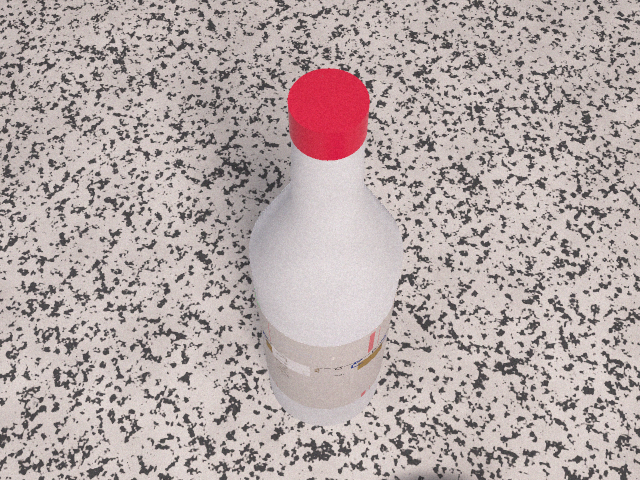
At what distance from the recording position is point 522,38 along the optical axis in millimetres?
700

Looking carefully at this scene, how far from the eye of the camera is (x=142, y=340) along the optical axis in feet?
1.853

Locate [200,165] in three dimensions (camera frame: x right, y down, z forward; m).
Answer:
(-0.096, -0.060, 0.636)

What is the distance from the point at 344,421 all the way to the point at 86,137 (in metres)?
0.313

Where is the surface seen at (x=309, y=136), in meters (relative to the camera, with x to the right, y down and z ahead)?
(-0.004, -0.037, 0.286)

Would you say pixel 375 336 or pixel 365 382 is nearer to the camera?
pixel 375 336

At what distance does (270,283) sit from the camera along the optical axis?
1.224 feet

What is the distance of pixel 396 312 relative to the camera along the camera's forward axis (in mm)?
575

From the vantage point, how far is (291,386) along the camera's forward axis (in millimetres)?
478

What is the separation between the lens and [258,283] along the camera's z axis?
381mm

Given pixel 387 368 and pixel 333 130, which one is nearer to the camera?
pixel 333 130

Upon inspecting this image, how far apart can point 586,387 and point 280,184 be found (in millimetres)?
272

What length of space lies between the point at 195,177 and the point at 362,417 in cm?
23.2

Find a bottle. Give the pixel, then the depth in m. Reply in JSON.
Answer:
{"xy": [325, 259], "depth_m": 0.350}

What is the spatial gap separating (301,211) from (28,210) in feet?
1.162

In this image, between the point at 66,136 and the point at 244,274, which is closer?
the point at 244,274

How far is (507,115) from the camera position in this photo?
660mm

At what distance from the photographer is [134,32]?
2.305 ft
